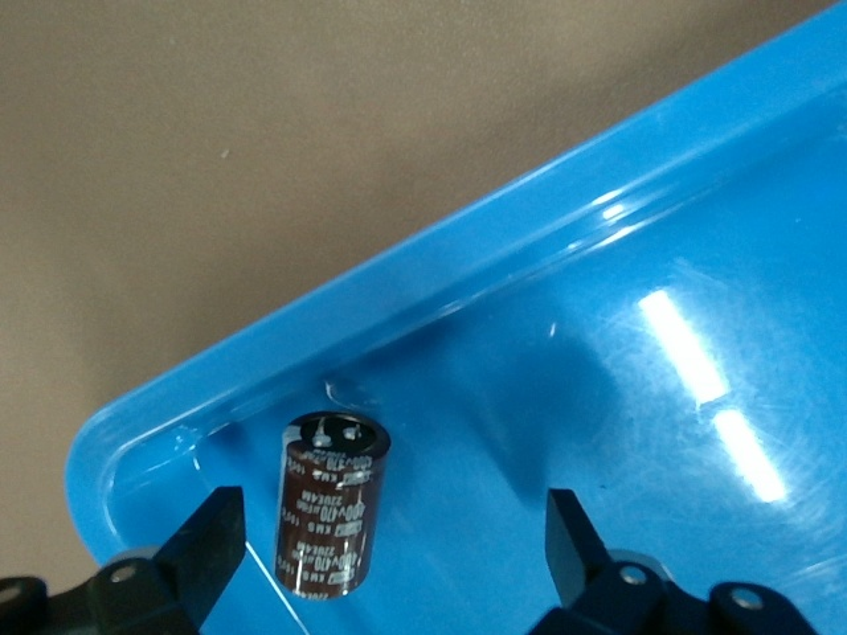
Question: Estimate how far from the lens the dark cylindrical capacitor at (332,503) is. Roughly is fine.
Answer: 5 inches

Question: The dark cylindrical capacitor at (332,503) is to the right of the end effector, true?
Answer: no

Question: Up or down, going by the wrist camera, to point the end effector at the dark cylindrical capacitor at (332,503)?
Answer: up

